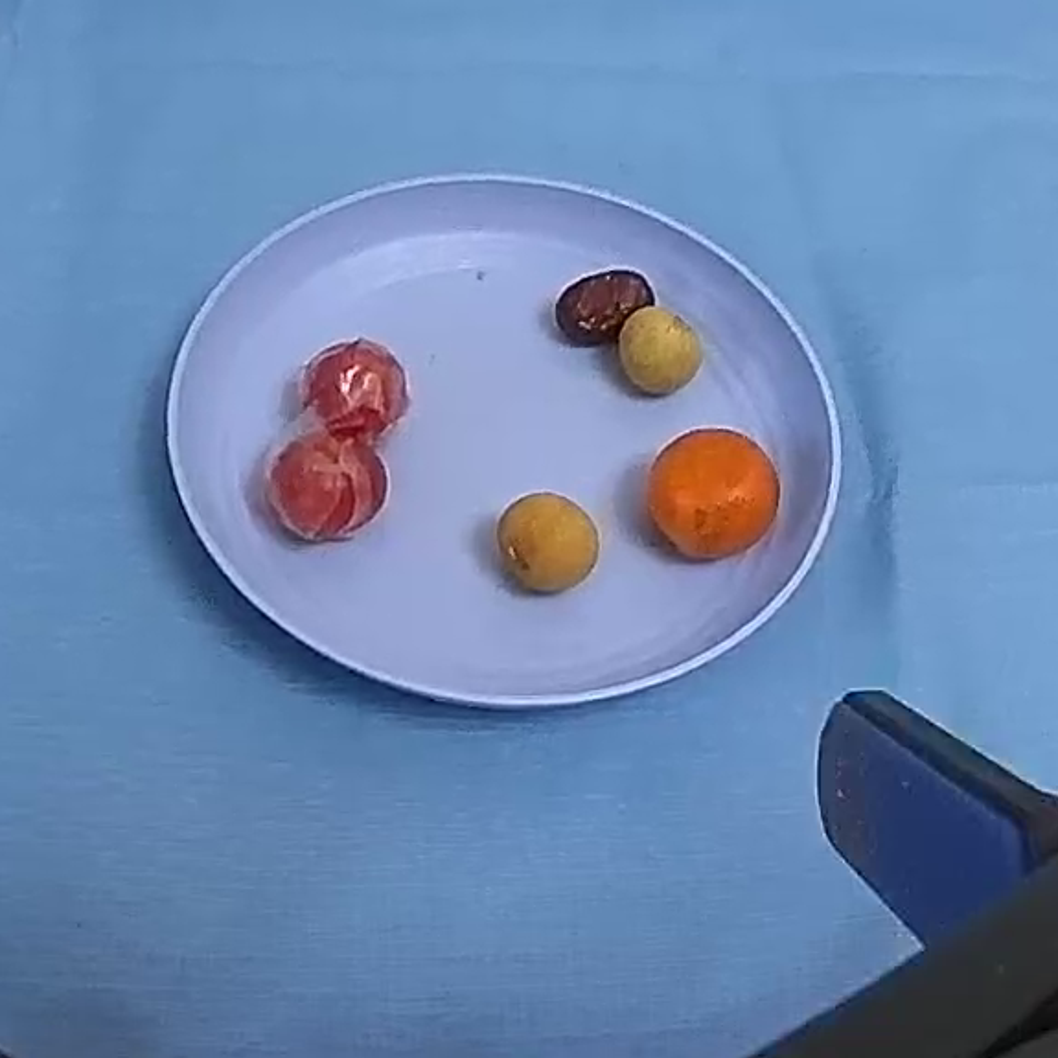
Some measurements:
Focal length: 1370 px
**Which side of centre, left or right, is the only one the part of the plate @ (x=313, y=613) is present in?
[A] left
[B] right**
A

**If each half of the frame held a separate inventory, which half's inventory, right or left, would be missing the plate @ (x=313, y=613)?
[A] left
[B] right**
B

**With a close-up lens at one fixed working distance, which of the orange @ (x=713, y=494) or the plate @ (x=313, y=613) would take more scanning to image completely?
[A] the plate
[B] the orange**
A

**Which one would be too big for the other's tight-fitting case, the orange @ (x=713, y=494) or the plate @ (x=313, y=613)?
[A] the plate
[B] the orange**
A

